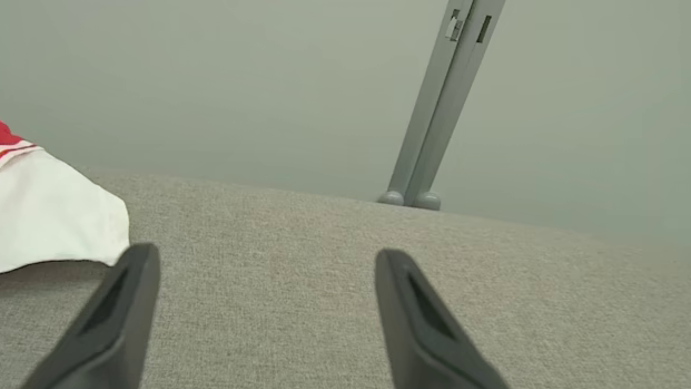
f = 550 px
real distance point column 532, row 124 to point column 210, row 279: 60 cm
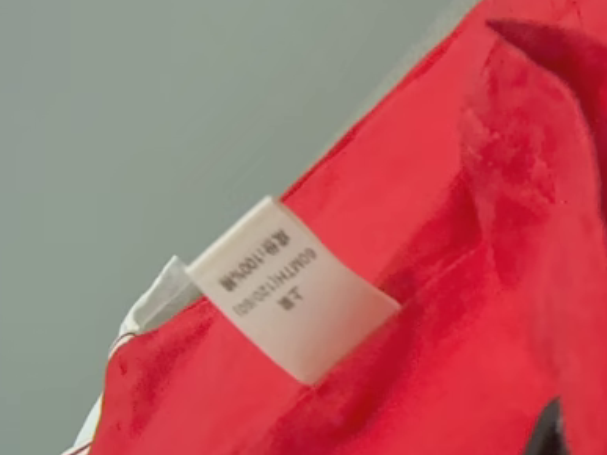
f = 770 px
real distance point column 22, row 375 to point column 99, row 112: 29 cm
